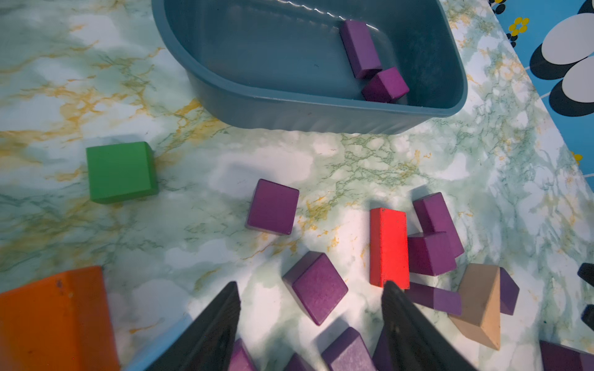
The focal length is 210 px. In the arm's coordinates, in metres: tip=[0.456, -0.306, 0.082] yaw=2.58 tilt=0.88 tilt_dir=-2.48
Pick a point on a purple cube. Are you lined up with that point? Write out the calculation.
Purple cube: at (316, 290)
Where the gripper would land if lowered straight down: (273, 276)
Error right in the picture ≈ 0.023 m
Error up in the picture ≈ -0.006 m
Picture right, in the arm's axes = (cos(yaw), sin(yaw)) = (cos(2.58), sin(2.58)) = (-0.846, 0.533)
Picture up, in the arm's axes = (-sin(yaw), cos(yaw)) = (-0.533, -0.846)
Move = error right × picture right + error up × picture up = 0.023 × (-0.846, 0.533) + (-0.006) × (-0.533, -0.846) = (-0.016, 0.017) m
Target = tip + move = (0.456, -0.306) + (-0.016, 0.017) = (0.440, -0.289) m
Distance to move = √((-0.016)² + 0.017²) = 0.023 m
Lined up (within 0.02 m)? 0.023 ≥ 0.02, so no
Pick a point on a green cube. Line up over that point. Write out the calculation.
Green cube: at (120, 171)
Where the gripper would land if lowered straight down: (273, 276)
Error right in the picture ≈ -0.100 m
Error up in the picture ≈ 0.059 m
Picture right, in the arm's axes = (cos(yaw), sin(yaw)) = (cos(2.58), sin(2.58)) = (-0.846, 0.533)
Picture up, in the arm's axes = (-sin(yaw), cos(yaw)) = (-0.533, -0.846)
Move = error right × picture right + error up × picture up = -0.100 × (-0.846, 0.533) + 0.059 × (-0.533, -0.846) = (0.053, -0.103) m
Target = tip + move = (0.456, -0.306) + (0.053, -0.103) = (0.509, -0.409) m
Distance to move = √(0.053² + (-0.103)²) = 0.116 m
Lined up before moving (within 0.02 m)? 0.116 ≥ 0.02, so no
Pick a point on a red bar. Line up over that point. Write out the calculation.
Red bar: at (389, 247)
Where the gripper would land if lowered straight down: (273, 276)
Error right in the picture ≈ 0.096 m
Error up in the picture ≈ 0.019 m
Picture right, in the arm's axes = (cos(yaw), sin(yaw)) = (cos(2.58), sin(2.58)) = (-0.846, 0.533)
Picture up, in the arm's axes = (-sin(yaw), cos(yaw)) = (-0.533, -0.846)
Move = error right × picture right + error up × picture up = 0.096 × (-0.846, 0.533) + 0.019 × (-0.533, -0.846) = (-0.091, 0.035) m
Target = tip + move = (0.456, -0.306) + (-0.091, 0.035) = (0.365, -0.271) m
Distance to move = √((-0.091)² + 0.035²) = 0.097 m
Lined up before moving (within 0.02 m)? 0.097 ≥ 0.02, so no
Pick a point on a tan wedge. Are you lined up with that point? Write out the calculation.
Tan wedge: at (482, 309)
Where the gripper would land if lowered straight down: (273, 276)
Error right in the picture ≈ 0.178 m
Error up in the picture ≈ -0.030 m
Picture right, in the arm's axes = (cos(yaw), sin(yaw)) = (cos(2.58), sin(2.58)) = (-0.846, 0.533)
Picture up, in the arm's axes = (-sin(yaw), cos(yaw)) = (-0.533, -0.846)
Move = error right × picture right + error up × picture up = 0.178 × (-0.846, 0.533) + (-0.030) × (-0.533, -0.846) = (-0.135, 0.120) m
Target = tip + move = (0.456, -0.306) + (-0.135, 0.120) = (0.321, -0.186) m
Distance to move = √((-0.135)² + 0.120²) = 0.181 m
Lined up (within 0.02 m)? 0.181 ≥ 0.02, so no
